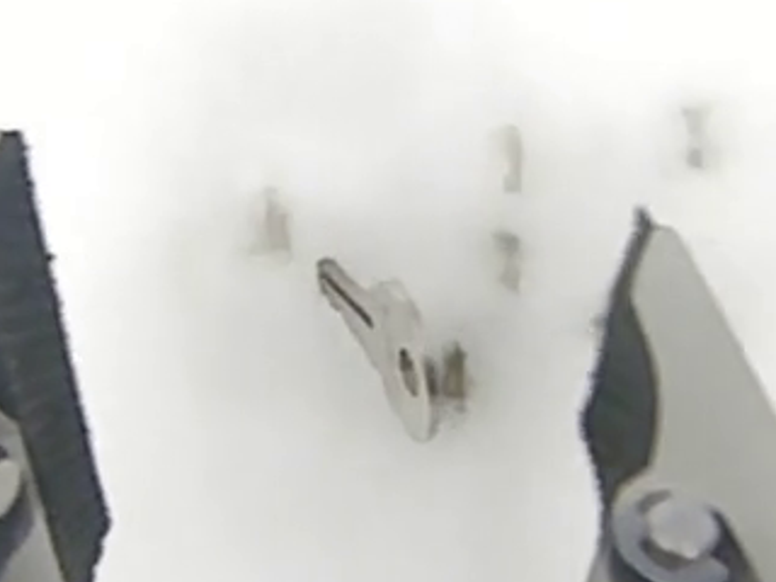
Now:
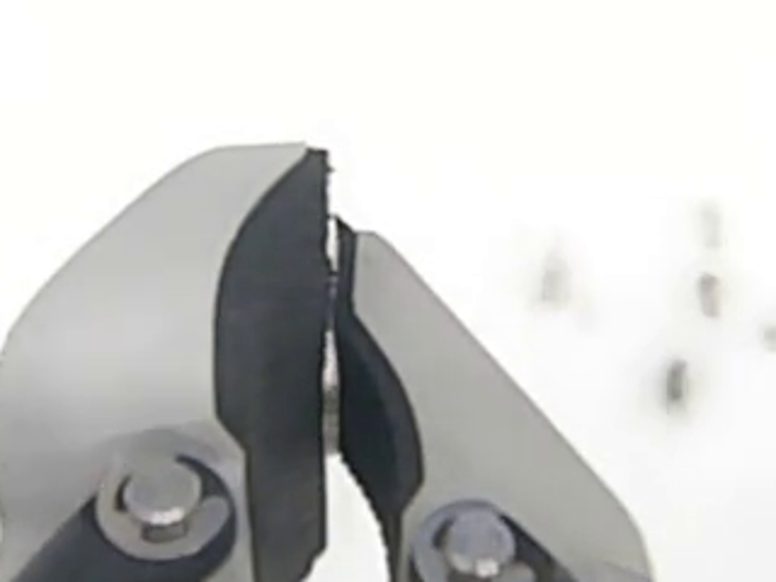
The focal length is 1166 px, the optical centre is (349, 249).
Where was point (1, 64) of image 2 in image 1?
out of view
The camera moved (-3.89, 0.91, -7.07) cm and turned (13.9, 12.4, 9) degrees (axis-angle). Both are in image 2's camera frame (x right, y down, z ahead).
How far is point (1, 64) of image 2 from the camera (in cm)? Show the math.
In image 1: out of view, so can't triangulate
Estimated depth ≈ 21.0 cm
